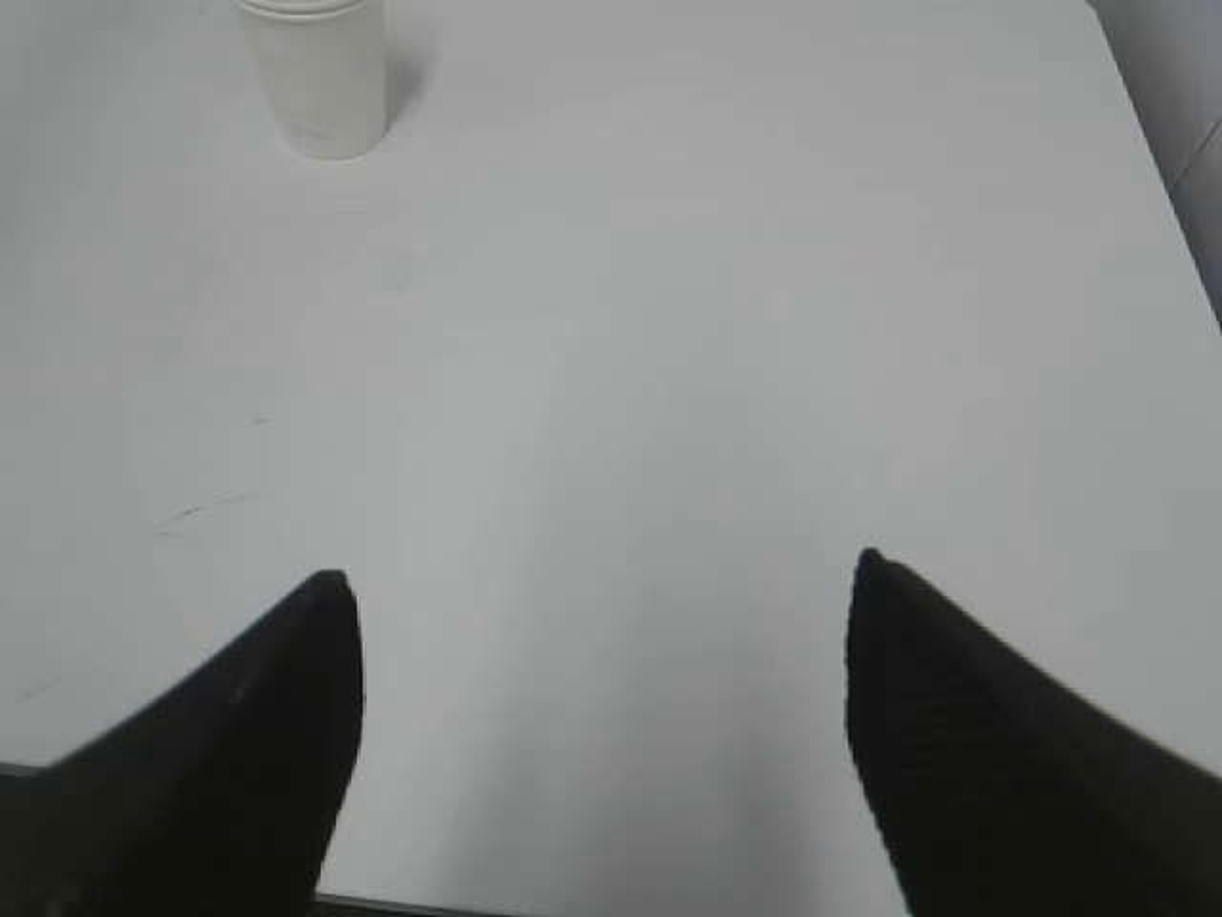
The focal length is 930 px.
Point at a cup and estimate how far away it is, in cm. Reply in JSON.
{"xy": [319, 73], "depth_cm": 42.7}
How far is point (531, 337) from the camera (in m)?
0.415
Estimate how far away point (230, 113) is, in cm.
48.8
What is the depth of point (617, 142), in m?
0.504
